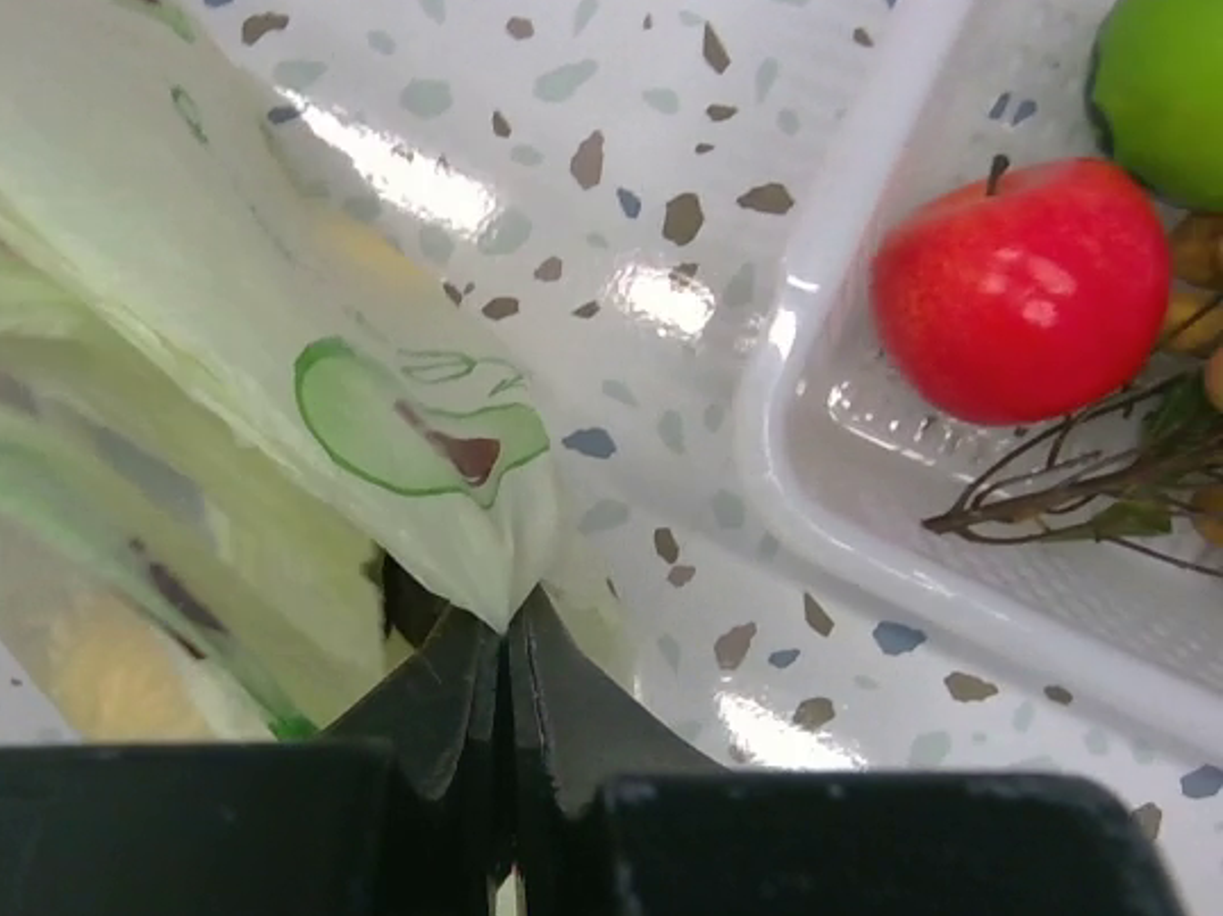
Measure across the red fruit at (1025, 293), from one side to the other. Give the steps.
True size ≈ 6.5 cm
Opposite edges: (993, 192), (1063, 413)
Size in the image = √((1063 - 993)² + (413 - 192)²) = 232 px
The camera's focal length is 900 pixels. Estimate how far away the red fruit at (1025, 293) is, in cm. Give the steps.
Distance = focal length × true size / size in the image = 900 × 6.5 / 232 = 25.2 cm
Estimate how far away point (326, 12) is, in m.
0.335
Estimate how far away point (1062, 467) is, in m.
0.265
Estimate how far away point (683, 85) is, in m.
0.322
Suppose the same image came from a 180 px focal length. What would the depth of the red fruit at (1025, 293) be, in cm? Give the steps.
Distance = focal length × true size / size in the image = 180 × 6.5 / 232 = 5.0 cm
